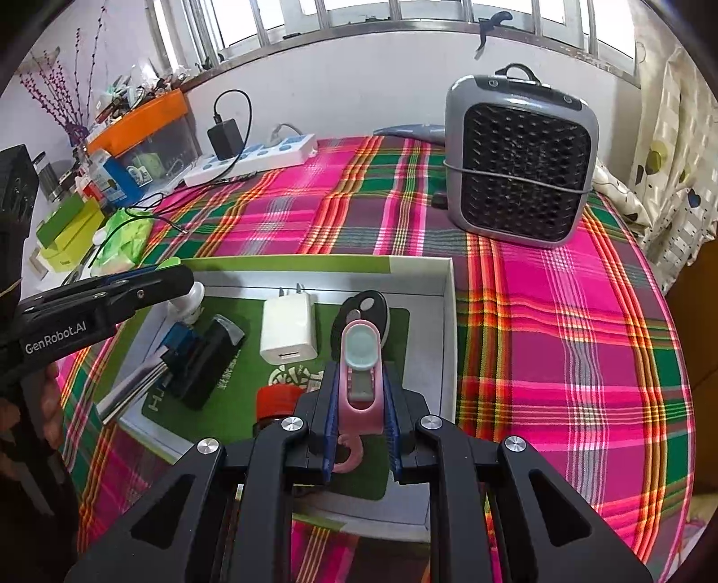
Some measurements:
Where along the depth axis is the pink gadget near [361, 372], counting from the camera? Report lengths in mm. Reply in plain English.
From where the picture was taken, the pink gadget near [361, 372] is about 108 millimeters away.
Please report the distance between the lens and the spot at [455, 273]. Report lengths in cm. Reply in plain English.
Looking through the camera, the spot at [455, 273] is about 19.2 centimeters away.
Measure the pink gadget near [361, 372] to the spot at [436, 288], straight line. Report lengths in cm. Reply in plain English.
The straight-line distance between the pink gadget near [361, 372] and the spot at [436, 288] is 8.9 centimeters.
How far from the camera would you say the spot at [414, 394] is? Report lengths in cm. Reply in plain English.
In camera coordinates, the spot at [414, 394] has a depth of 9.4 centimeters.
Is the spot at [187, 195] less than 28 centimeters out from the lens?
No
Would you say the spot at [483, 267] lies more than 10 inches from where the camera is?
No
